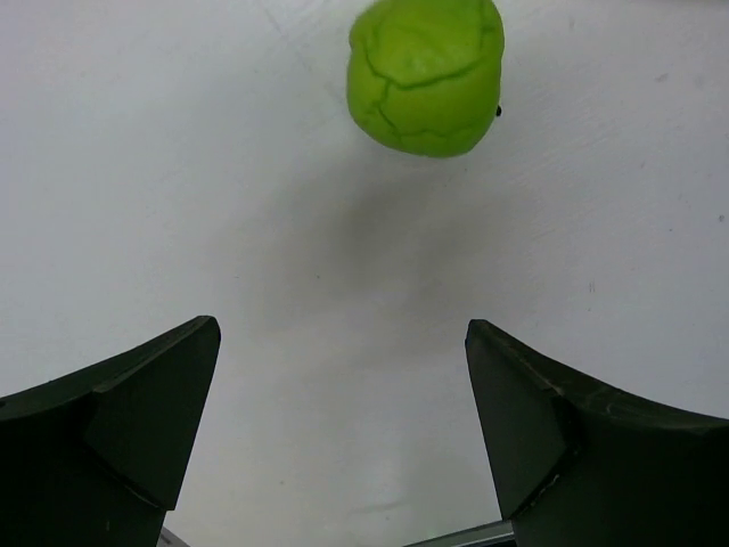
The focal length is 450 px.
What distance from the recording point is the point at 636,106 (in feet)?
0.742

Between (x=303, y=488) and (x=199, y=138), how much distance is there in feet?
1.018

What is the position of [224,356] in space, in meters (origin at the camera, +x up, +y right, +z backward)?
(-0.058, -0.096, -0.329)

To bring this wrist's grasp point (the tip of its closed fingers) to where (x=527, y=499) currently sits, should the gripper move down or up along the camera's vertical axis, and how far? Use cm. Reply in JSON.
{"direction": "down", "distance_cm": 3.1}

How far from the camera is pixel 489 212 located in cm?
26.0

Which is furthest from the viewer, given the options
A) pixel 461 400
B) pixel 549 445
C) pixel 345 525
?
pixel 345 525

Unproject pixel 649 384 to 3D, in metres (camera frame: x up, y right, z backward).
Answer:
(-0.076, 0.209, -0.315)

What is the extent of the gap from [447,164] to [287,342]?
0.163 m

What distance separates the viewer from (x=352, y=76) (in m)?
0.184

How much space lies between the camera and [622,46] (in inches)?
8.38

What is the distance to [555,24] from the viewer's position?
0.690 feet

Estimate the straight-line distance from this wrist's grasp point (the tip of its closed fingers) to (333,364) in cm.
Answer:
18.1

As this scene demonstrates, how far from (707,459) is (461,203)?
0.221 metres

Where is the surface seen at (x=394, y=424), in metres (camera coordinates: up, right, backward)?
(-0.116, 0.031, -0.352)

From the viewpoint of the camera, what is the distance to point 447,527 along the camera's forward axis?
1.362 feet

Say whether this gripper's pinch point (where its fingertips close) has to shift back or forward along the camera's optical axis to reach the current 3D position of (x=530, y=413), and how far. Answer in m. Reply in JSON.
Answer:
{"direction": "back", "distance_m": 0.056}

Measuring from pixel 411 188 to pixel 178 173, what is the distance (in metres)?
0.136

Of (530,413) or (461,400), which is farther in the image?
(461,400)

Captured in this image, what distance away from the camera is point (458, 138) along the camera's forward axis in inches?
7.26

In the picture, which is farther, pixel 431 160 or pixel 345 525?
pixel 345 525

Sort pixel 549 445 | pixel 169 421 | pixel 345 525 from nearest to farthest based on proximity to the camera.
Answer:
pixel 549 445 → pixel 169 421 → pixel 345 525

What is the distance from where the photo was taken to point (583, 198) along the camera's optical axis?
0.825 feet

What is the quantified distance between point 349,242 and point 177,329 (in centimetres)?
15.6

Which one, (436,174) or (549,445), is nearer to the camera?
(549,445)

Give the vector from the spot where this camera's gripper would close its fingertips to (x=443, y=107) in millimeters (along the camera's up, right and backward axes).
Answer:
(83, 39, -23)

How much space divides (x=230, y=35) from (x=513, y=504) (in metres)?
0.233

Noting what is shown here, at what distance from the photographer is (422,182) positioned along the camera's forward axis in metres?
0.254
